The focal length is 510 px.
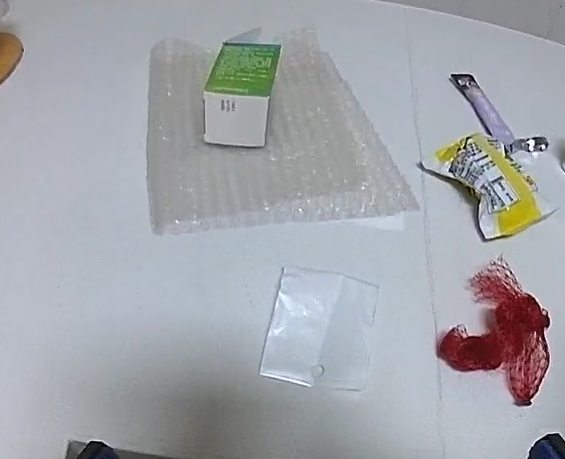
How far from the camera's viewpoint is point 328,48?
0.499 meters

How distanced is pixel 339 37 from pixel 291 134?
181mm

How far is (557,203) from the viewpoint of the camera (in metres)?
0.376

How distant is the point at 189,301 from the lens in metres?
0.301

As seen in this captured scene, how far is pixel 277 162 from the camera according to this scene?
0.381 m

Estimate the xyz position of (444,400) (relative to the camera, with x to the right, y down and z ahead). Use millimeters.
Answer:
(92, 95, 265)

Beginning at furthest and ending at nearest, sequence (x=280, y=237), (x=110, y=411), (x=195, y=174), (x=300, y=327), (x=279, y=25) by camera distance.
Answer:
(x=279, y=25)
(x=195, y=174)
(x=280, y=237)
(x=300, y=327)
(x=110, y=411)

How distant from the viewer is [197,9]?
1.799 ft

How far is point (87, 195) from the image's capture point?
356 millimetres

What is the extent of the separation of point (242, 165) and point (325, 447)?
0.699 ft

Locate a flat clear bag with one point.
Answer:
(320,329)

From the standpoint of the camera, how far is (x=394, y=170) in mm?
383

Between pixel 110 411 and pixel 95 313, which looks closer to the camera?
pixel 110 411

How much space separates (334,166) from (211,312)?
0.152m

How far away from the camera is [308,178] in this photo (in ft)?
1.219

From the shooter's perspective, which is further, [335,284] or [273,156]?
[273,156]

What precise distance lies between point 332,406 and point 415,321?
77 mm

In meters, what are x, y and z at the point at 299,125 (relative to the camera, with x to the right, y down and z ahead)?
(0.013, -0.085, 0.410)
